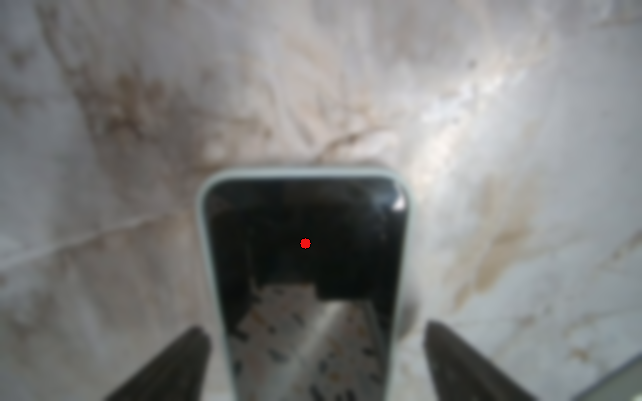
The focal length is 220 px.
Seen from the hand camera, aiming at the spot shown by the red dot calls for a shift up.
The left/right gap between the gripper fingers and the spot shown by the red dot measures 4 millimetres to the left.
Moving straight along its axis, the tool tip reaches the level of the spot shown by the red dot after 7 millimetres.
